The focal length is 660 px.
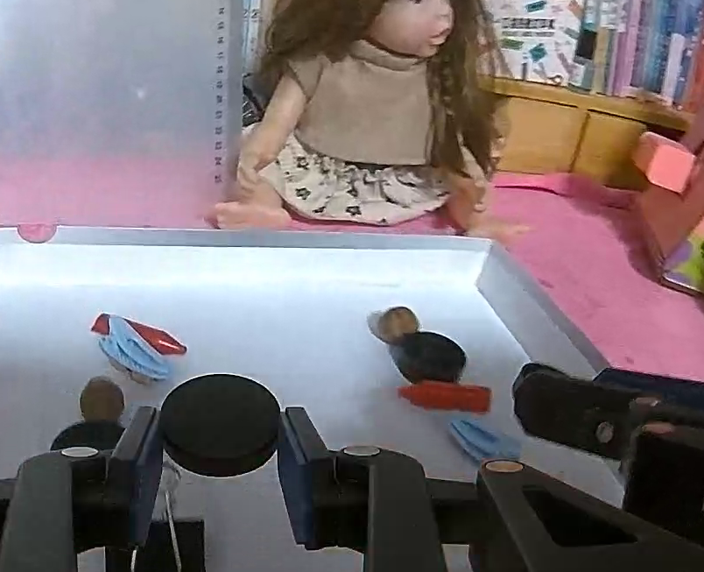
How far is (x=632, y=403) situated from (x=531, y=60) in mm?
468

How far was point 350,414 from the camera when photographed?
28.7 cm

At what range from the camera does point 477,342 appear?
0.357 meters

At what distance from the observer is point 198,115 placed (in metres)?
0.410

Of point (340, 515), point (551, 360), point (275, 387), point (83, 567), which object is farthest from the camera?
point (551, 360)

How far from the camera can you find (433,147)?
45.5 centimetres

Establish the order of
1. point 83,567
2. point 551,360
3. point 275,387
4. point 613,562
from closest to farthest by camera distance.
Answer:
1. point 613,562
2. point 83,567
3. point 275,387
4. point 551,360

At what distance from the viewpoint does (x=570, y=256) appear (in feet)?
1.600

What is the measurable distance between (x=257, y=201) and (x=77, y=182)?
11.6cm

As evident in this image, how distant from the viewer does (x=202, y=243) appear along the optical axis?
0.334 metres

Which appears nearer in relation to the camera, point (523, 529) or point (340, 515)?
point (523, 529)

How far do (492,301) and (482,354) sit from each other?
0.171 feet

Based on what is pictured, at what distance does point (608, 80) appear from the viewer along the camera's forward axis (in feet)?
1.965

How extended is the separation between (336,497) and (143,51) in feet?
1.196

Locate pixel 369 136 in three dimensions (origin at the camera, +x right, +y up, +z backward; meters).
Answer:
(0.014, 0.103, -0.446)

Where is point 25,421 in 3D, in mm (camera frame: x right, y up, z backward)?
(-128, -56, -234)

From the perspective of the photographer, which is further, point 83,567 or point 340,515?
point 83,567

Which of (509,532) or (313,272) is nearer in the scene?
(509,532)

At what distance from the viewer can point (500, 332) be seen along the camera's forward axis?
371 mm

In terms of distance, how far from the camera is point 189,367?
0.944 ft

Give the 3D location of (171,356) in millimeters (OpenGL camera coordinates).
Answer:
(-82, -33, -289)

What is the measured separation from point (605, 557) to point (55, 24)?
410 mm

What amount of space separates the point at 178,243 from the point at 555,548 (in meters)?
0.287
